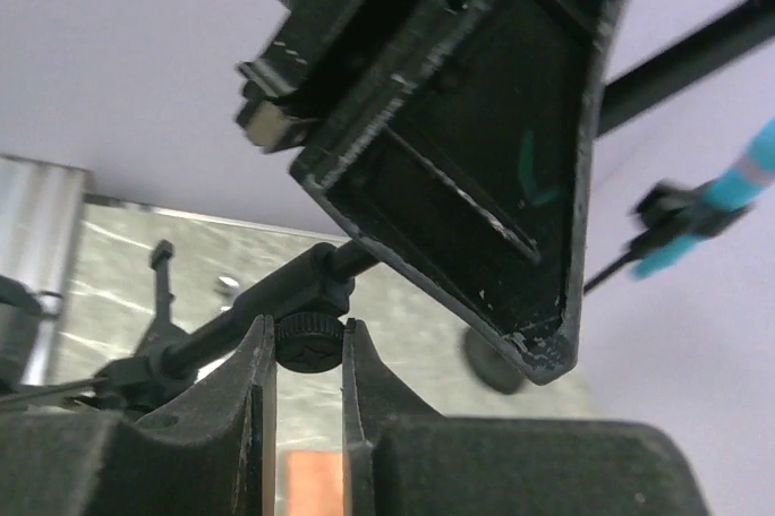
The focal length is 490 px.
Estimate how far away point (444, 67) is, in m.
0.101
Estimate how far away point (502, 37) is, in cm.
10.0
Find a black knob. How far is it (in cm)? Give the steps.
Location: (308, 330)
Opposite edges: (309, 312), (309, 372)
Size in the image = 372 - 312 = 60 px
Real size ~ 1.6 cm
Depth = focal length * real size / size in the image = 490 * 1.6 / 60 = 13.1 cm
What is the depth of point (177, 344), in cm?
19.0
